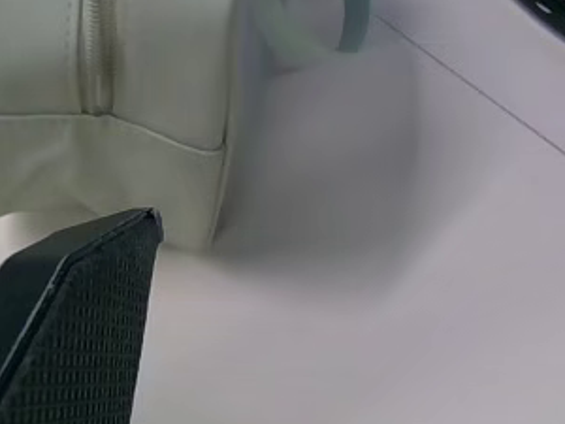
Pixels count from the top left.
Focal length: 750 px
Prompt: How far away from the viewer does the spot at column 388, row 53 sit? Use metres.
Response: I'd estimate 0.418 metres.

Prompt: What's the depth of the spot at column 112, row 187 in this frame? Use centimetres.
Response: It's 27.3 centimetres away.

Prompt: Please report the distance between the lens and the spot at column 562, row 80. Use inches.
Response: The camera is 16.5 inches from the spot at column 562, row 80.

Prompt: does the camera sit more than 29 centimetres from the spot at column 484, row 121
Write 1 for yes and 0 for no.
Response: 1

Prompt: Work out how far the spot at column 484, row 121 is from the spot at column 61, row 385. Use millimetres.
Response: Roughly 346 millimetres in a straight line.

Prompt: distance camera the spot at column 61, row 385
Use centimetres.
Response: Roughly 7.2 centimetres from the viewpoint.

